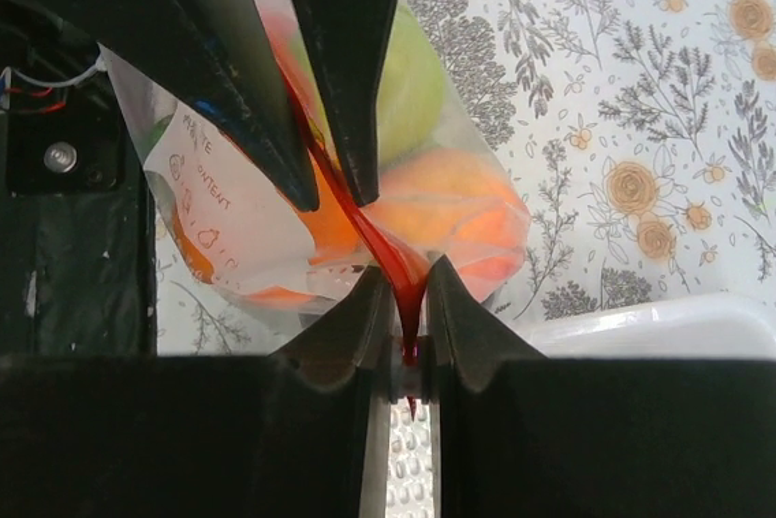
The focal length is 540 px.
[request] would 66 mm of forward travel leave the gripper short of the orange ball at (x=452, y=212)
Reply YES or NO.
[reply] NO
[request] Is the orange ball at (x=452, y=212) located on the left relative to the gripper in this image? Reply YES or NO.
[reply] NO
